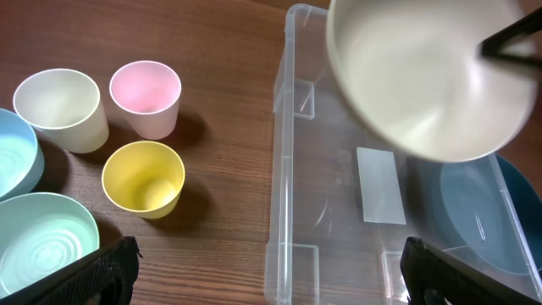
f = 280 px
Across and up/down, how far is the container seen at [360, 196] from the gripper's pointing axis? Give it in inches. right by 5 in; down by 7 in
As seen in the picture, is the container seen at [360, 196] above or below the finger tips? above
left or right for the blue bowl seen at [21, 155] left
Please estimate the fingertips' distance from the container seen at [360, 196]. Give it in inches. 14 in
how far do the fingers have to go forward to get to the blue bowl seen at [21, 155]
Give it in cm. 22 cm
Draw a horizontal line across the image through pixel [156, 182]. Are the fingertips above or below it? below
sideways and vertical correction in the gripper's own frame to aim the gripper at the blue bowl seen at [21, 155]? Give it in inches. left by 12 in; down by 3 in
